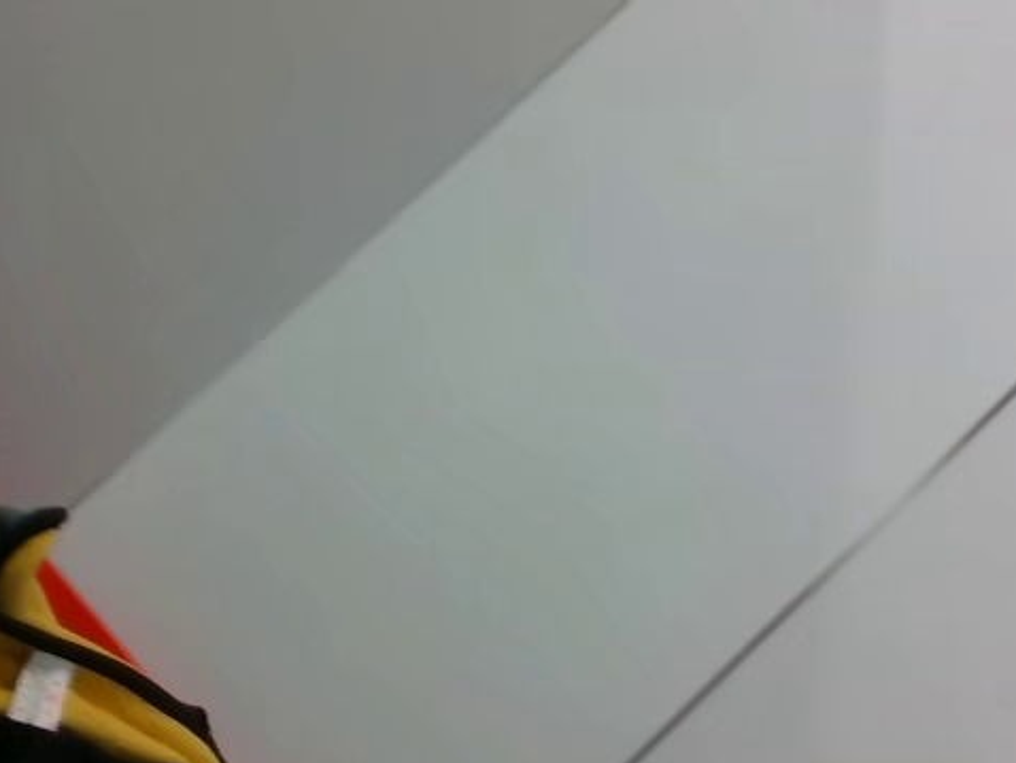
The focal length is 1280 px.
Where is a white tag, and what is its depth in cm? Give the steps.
Location: (45, 679)
Opposite edges: (32, 723), (52, 656)
Apparent size = sqrt((52 - 32)**2 + (723 - 656)**2) = 70 px
True size ~ 3.0 cm
Distance = focal length * true size / apparent size = 1280 * 3.0 / 70 = 54.9 cm
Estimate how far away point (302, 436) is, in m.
0.81
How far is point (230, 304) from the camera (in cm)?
82.4
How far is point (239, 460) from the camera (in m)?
0.81
